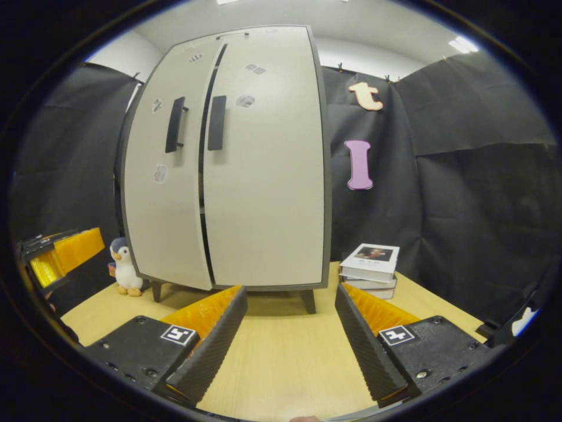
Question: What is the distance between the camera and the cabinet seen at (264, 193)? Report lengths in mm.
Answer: About 357 millimetres.

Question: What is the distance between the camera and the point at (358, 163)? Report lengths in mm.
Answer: About 858 millimetres.

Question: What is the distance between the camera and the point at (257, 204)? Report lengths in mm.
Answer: About 359 millimetres.

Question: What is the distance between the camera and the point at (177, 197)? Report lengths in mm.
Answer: About 317 millimetres.

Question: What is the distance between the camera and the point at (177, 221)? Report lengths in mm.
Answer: About 323 millimetres.

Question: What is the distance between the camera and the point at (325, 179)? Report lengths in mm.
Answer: About 364 millimetres.

